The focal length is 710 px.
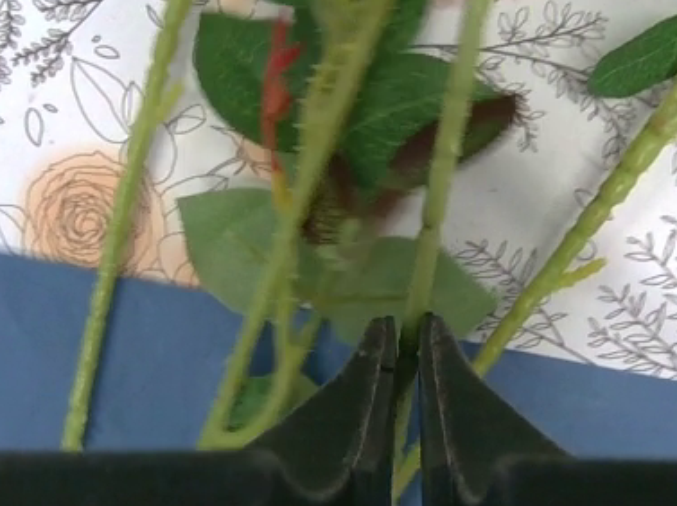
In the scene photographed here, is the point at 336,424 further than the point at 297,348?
No

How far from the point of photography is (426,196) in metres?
0.160

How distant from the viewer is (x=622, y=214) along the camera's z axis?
0.171 m

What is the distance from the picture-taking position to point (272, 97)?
0.546 feet

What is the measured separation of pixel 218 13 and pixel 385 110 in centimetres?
5.1

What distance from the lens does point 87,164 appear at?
0.196 m

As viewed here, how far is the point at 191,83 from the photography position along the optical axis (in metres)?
0.189

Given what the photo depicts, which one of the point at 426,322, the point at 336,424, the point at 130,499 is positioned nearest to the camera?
the point at 130,499

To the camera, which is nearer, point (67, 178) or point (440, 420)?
point (440, 420)

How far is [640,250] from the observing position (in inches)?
6.73

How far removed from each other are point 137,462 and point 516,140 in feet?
0.506

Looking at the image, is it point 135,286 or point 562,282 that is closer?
point 562,282

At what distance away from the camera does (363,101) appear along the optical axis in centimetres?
16.0

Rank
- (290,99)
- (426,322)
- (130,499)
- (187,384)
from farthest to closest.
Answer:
(187,384)
(290,99)
(426,322)
(130,499)

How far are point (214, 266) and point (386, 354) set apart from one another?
0.260ft

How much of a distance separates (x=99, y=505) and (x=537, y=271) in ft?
0.509

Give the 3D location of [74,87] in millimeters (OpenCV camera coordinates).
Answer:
(-70, -44, 195)

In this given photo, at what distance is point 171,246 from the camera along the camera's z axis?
19.4cm

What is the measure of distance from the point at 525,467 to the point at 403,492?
0.535 feet

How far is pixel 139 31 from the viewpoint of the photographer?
0.191m

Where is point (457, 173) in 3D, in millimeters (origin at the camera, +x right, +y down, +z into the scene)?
(30, -20, 178)

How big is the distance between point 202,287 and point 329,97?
6.6 centimetres

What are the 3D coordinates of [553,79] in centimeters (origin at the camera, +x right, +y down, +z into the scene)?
(5.4, -4.3, 17.2)
